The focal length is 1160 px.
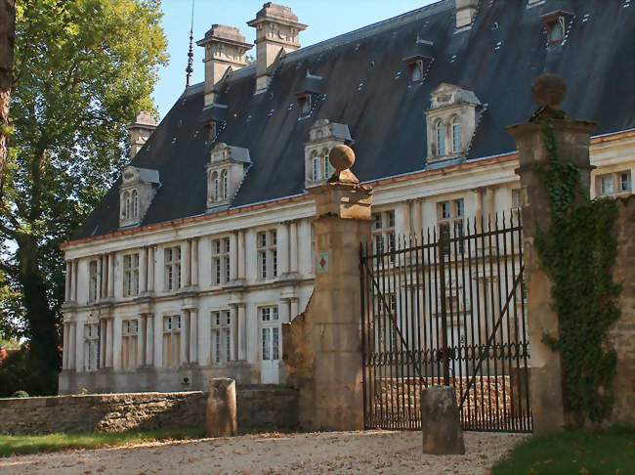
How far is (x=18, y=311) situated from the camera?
47.6 meters

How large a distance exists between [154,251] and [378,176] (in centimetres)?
1218

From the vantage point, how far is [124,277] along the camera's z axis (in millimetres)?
44562

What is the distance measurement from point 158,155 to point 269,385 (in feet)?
90.8

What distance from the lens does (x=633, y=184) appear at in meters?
27.0

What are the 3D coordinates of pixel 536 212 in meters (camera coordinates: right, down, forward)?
(2.52, -0.29, 13.31)

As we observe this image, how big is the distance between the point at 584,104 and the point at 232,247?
1469 centimetres

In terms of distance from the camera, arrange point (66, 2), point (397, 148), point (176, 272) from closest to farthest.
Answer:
point (66, 2)
point (397, 148)
point (176, 272)

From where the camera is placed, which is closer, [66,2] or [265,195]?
[66,2]

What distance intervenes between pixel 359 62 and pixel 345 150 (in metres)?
22.4

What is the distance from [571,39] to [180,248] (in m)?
17.1

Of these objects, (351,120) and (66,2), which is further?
(351,120)

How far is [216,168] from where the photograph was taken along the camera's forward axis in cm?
4097

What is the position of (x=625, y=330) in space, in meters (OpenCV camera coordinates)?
(3.27, 0.99, 12.29)

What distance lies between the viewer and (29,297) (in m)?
46.7

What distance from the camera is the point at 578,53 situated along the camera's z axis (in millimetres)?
30625

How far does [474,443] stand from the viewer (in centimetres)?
1419

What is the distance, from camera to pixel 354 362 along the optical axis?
17156 mm

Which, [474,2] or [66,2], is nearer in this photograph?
[66,2]

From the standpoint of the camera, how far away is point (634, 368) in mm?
12195

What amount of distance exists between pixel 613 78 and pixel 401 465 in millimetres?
18967

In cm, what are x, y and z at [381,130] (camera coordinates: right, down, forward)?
(198, -330, 3578)

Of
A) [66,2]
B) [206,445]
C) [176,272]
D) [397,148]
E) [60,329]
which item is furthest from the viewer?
[60,329]
